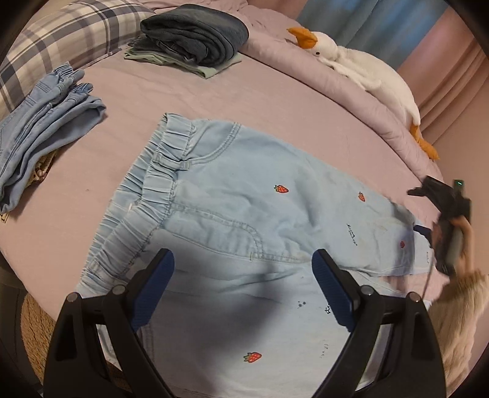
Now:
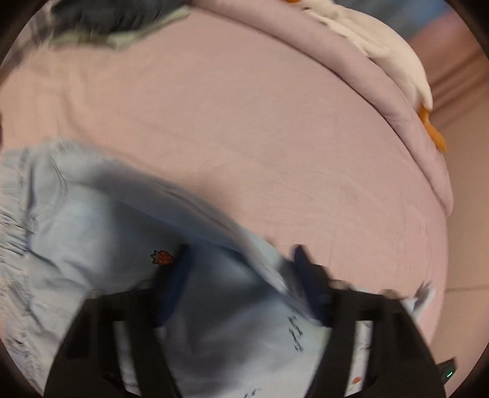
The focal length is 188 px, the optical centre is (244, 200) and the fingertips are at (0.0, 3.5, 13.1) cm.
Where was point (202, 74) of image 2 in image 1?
[271, 107]
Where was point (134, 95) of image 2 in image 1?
[236, 111]
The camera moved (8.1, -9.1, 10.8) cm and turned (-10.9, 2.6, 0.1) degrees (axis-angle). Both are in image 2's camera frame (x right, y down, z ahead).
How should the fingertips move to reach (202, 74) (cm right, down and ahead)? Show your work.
In image 1: (271, 107)
Lens distortion: too large to triangulate
Estimated depth ≈ 17.4 cm
Right of the camera ≈ -4.7 cm
Down from the camera ≈ -14.2 cm
From the fingertips = (right, down, depth) - fingertips = (-4.7, -14.2, 17.4) - (0.0, 3.5, 13.1) = (-4.7, -17.7, 4.3) cm
Between the fingers? no
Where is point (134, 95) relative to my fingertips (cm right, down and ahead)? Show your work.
In image 1: (236, 111)
Lens distortion: too large to triangulate
Estimated depth ≈ 13.9 cm
Right of the camera ≈ -10.7 cm
Down from the camera ≈ -10.3 cm
From the fingertips = (right, down, depth) - fingertips = (-10.7, -10.3, 13.9) - (0.0, 3.5, 13.1) = (-10.7, -13.8, 0.8) cm
Between the fingers? no
